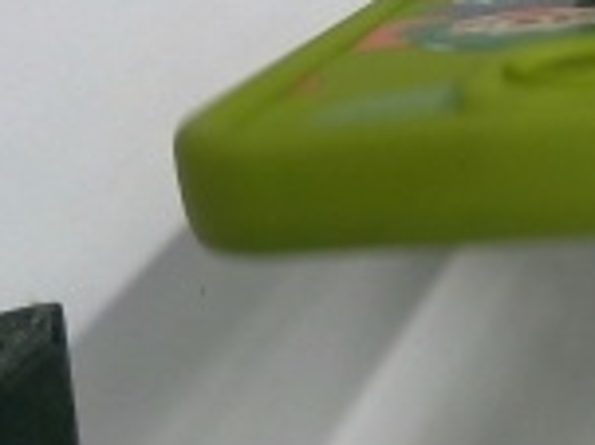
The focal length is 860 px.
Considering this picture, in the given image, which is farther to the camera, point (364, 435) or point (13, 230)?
point (13, 230)

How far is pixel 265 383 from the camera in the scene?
0.209 meters

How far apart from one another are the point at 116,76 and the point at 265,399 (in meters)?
0.116

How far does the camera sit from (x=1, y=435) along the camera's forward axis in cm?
7.7

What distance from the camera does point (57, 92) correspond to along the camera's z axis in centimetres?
26.5

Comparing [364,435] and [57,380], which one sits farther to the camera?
[364,435]

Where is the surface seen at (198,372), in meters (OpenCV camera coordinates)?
(-0.023, 0.037, 0.211)

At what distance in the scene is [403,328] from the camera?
21.8cm

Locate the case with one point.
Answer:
(510, 127)

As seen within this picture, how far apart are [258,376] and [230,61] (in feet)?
0.357

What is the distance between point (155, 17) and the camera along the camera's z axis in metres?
0.285

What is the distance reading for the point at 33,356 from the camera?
0.082m

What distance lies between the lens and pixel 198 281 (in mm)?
226

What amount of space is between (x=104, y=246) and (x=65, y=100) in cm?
5.4

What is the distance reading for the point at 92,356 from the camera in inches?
8.40

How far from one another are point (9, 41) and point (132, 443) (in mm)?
139

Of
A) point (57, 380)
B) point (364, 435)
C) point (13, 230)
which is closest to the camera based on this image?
point (57, 380)

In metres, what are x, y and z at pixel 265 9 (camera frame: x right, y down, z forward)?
(-0.009, -0.069, 0.289)
